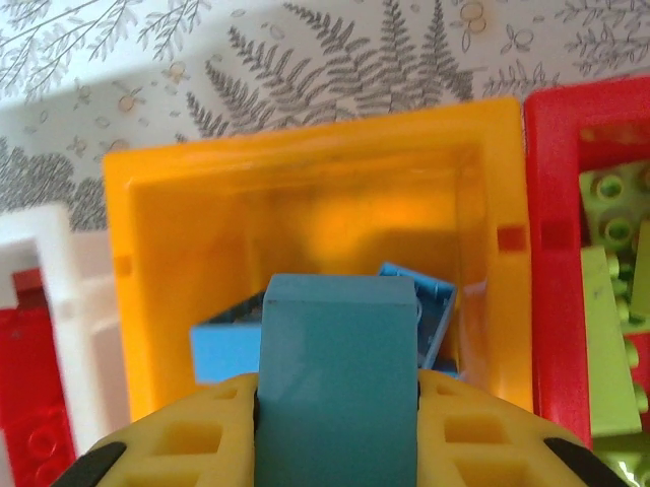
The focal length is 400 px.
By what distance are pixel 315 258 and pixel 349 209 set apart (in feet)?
0.091

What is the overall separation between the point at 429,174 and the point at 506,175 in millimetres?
72

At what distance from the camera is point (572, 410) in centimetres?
9.5

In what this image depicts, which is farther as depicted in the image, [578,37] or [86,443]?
[578,37]

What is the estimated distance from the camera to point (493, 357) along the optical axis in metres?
0.100

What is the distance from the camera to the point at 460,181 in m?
0.152

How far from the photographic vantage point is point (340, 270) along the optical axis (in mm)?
183

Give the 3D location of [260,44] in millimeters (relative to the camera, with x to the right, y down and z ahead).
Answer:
(-32, -94, 187)

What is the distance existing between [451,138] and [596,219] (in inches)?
3.45

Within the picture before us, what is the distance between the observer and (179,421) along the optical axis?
68 millimetres

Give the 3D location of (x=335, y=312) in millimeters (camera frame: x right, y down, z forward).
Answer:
(1, 13, 72)

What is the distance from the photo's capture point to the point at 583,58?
157mm

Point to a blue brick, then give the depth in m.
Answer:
[338,375], 0.070 m

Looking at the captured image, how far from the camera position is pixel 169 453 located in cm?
6.1

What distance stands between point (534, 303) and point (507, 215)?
2.3 centimetres

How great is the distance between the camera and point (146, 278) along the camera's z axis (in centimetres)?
12.2

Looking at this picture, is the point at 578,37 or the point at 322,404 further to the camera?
the point at 578,37

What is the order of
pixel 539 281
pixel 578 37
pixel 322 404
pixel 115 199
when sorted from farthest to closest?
pixel 578 37
pixel 115 199
pixel 539 281
pixel 322 404

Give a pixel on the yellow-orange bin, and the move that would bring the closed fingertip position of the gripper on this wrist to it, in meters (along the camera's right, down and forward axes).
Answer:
(305, 193), offset (-0.012, -0.059, 0.090)
